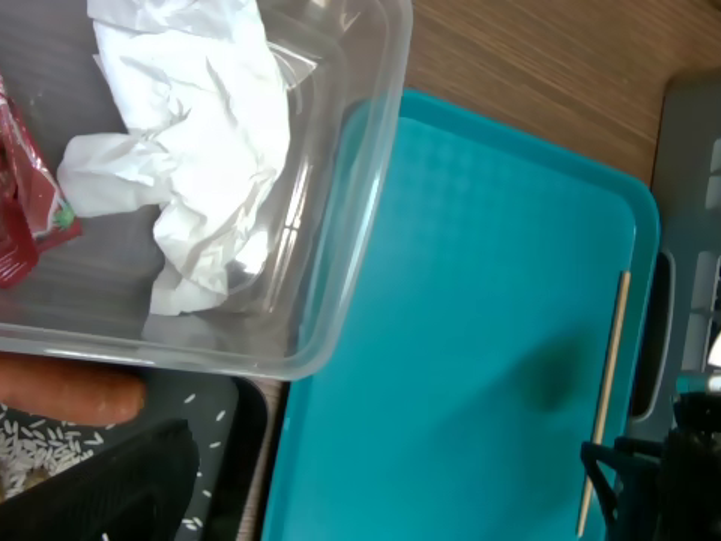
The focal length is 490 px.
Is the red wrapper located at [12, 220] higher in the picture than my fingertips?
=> yes
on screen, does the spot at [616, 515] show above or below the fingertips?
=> below
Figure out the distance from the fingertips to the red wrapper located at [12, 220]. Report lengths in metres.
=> 0.227
